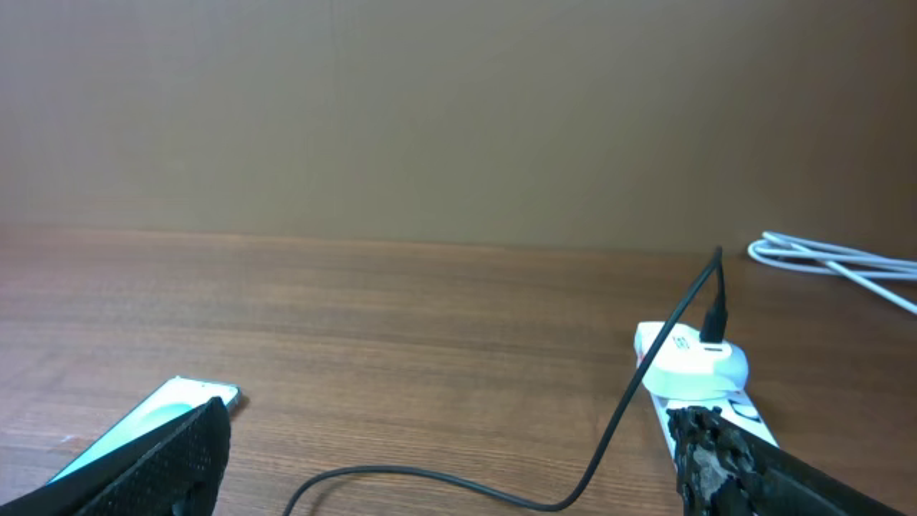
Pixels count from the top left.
| the phone distance along gripper axis | 0.210 metres |
| L/R of the phone w.r.t. gripper | left |
